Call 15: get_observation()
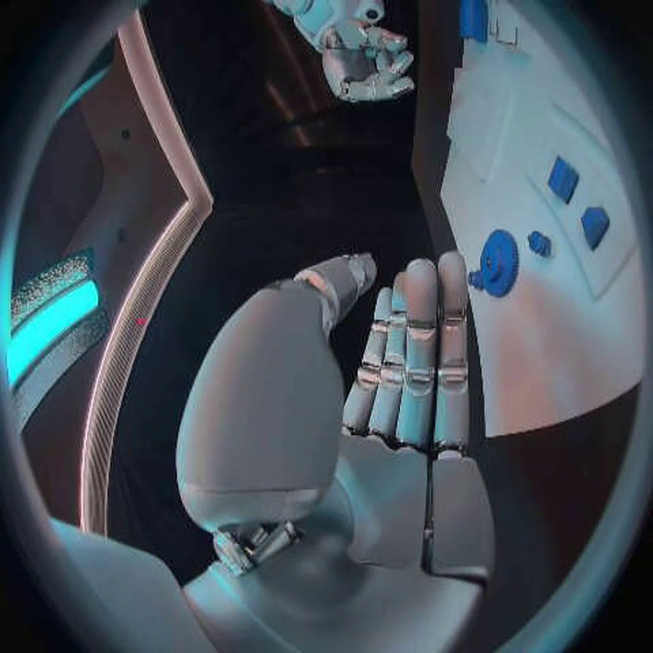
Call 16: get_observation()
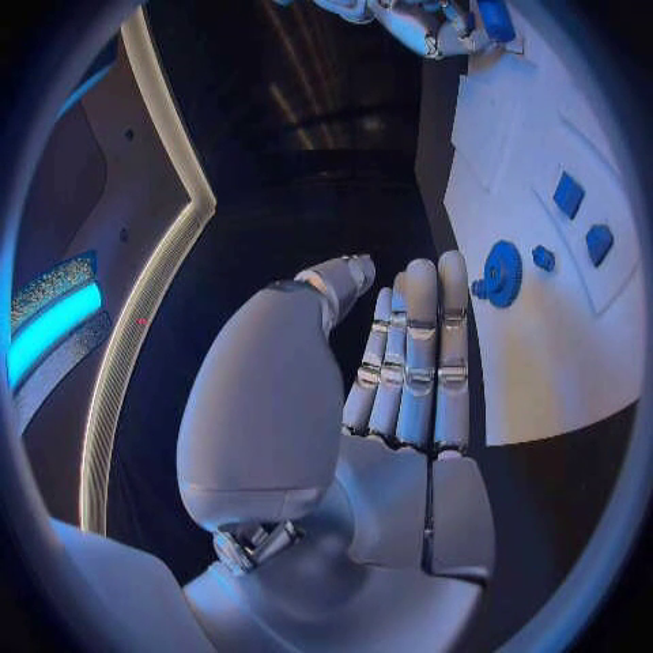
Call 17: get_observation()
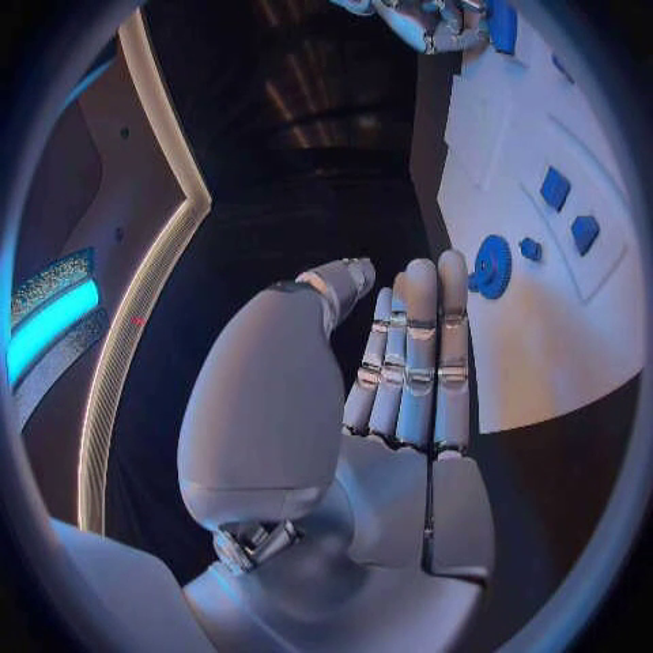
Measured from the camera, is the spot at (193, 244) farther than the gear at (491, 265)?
Yes
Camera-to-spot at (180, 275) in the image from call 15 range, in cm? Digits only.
101.5
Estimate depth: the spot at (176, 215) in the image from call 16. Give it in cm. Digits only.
101.5
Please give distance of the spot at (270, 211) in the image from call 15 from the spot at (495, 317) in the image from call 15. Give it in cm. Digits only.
121.4
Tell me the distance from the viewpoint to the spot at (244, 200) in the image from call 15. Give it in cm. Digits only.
118.3
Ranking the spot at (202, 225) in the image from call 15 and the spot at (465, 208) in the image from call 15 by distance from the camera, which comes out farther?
spot at (202, 225) in the image from call 15
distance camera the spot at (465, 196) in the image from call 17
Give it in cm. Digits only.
20.1
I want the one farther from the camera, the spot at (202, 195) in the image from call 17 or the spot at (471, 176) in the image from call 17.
spot at (202, 195) in the image from call 17
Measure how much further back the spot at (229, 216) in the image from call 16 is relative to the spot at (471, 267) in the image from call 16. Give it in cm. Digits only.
95.2
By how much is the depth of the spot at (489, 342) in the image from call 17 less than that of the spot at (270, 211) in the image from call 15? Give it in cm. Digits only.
89.2
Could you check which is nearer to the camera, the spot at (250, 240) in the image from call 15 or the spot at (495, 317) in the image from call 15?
spot at (495, 317) in the image from call 15
